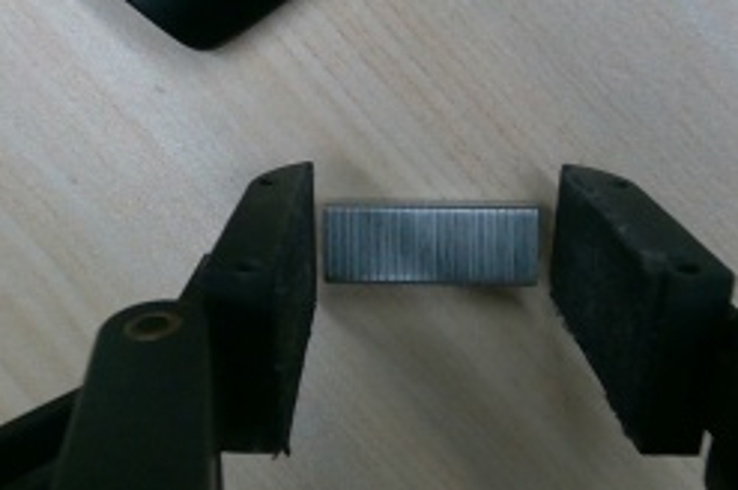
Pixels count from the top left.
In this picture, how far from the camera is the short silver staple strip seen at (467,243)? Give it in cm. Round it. around 9 centimeters
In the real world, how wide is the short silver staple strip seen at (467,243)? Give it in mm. around 11 millimeters
